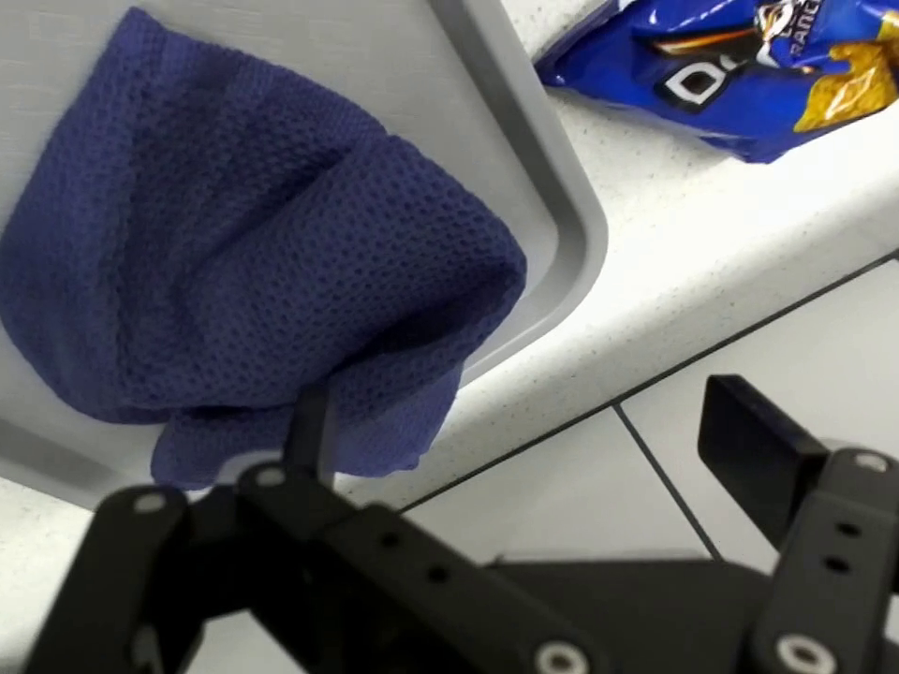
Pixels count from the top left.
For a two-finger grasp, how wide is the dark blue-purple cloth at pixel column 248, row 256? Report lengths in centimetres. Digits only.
19.8

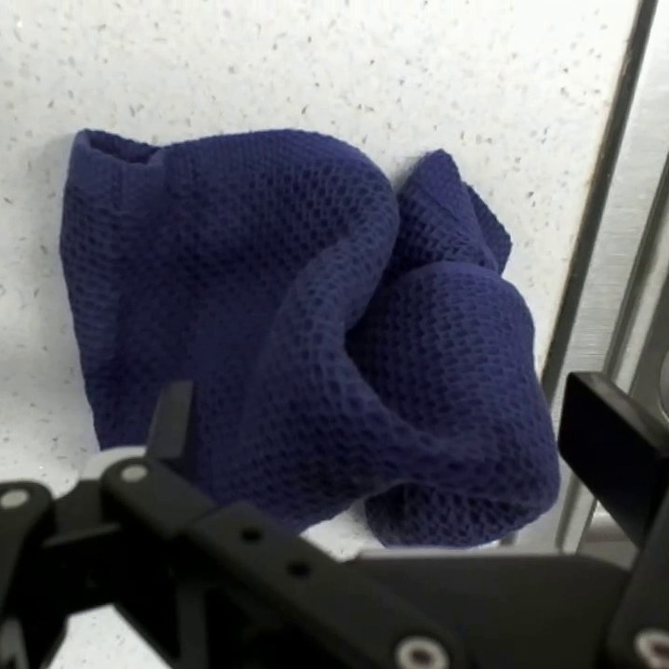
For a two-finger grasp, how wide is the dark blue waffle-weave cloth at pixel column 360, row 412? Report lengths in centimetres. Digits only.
15.7

